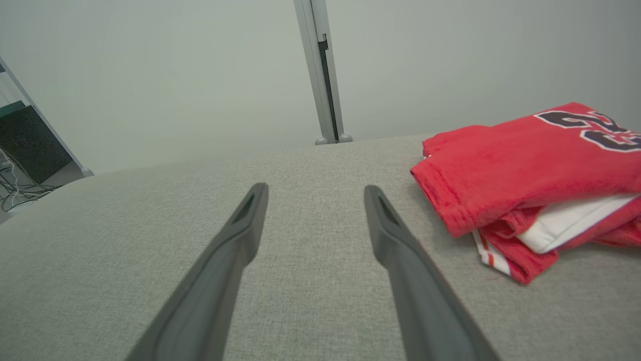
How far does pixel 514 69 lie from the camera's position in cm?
54.8

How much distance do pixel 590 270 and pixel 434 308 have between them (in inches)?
7.76

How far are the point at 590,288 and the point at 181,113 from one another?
2.918 feet

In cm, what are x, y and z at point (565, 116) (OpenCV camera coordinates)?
(24.9, -6.1, 23.7)

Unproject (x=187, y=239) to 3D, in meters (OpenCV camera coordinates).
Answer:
(-0.144, 0.068, 0.266)

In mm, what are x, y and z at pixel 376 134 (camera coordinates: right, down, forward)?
(163, -121, 699)

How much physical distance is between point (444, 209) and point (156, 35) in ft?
2.59

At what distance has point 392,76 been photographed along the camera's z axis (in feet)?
1.98

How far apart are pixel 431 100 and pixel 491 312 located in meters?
0.57

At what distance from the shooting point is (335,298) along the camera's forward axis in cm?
18.1

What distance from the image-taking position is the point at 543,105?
0.58 metres

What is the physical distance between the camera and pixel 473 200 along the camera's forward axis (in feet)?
0.59

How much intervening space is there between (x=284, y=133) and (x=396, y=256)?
0.69 m

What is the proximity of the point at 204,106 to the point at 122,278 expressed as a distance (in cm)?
59.4

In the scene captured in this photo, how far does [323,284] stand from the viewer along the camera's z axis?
7.53 inches

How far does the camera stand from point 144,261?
250 millimetres

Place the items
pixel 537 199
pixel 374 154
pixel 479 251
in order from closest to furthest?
pixel 537 199, pixel 479 251, pixel 374 154

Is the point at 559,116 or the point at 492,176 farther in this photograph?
the point at 559,116

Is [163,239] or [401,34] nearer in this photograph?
[163,239]

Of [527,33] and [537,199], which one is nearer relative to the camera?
[537,199]

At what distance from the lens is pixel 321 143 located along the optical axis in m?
0.73

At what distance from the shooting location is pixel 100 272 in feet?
0.82

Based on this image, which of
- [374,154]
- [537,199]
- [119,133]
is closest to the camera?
[537,199]
